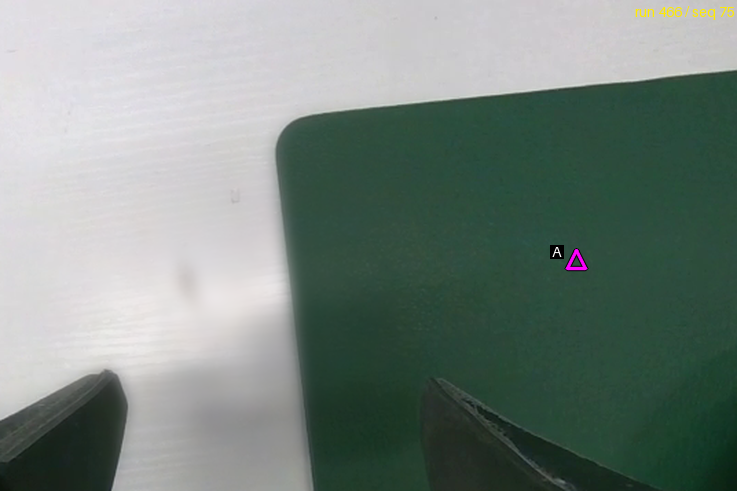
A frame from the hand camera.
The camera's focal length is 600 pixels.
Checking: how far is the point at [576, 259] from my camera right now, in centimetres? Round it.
roughly 22 centimetres

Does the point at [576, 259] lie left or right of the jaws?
right

